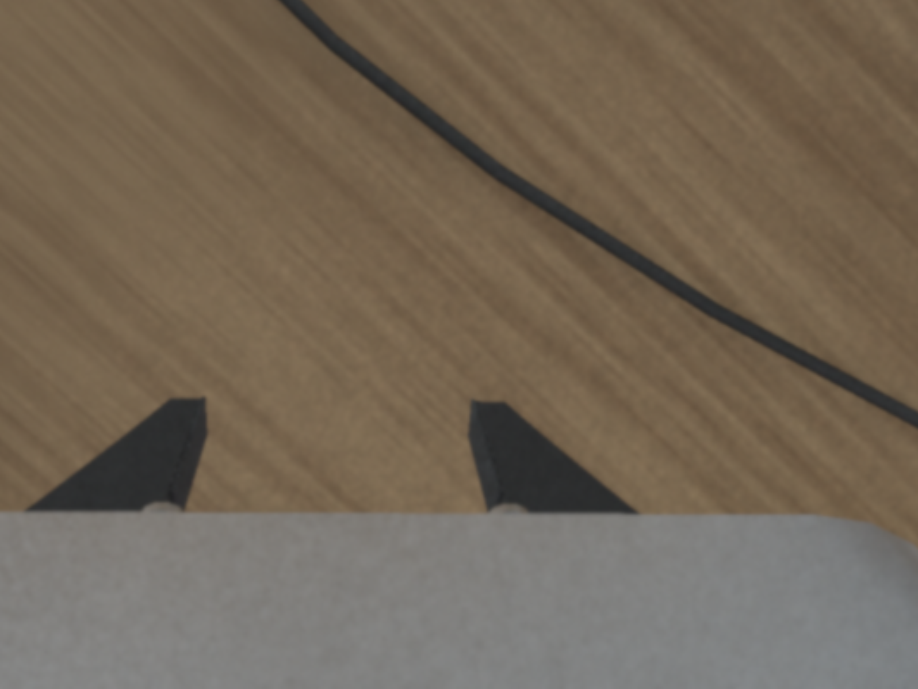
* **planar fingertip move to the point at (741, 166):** Right by 0.123m, then up by 0.014m.
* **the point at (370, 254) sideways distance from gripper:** Right by 0.009m.
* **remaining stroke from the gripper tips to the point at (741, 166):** 0.116m.
